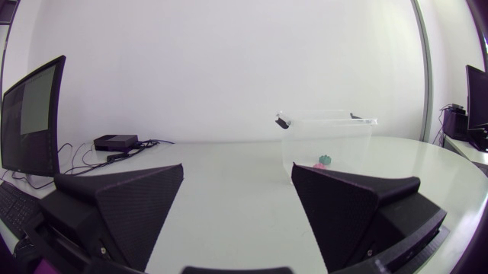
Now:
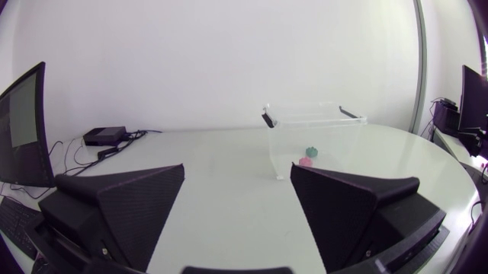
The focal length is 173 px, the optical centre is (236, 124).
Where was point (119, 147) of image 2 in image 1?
[129, 153]
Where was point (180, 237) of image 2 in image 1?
[184, 236]
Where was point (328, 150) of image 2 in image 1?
[341, 157]
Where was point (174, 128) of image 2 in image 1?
[186, 139]
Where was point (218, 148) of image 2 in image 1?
[230, 157]
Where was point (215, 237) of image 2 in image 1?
[223, 238]
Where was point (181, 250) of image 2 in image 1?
[185, 249]
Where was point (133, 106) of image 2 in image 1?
[146, 116]
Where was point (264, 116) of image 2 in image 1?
[277, 121]
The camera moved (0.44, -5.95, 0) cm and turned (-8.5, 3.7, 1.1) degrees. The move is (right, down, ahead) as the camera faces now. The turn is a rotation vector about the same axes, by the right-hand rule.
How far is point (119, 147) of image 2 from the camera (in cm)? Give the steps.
Same point in image 1: (129, 153)
Lens distortion: too large to triangulate
Depth by eye ≈ 63.9 cm
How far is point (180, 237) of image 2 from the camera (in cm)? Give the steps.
Same point in image 1: (184, 236)
Lens distortion: too large to triangulate
Depth by eye ≈ 27.8 cm
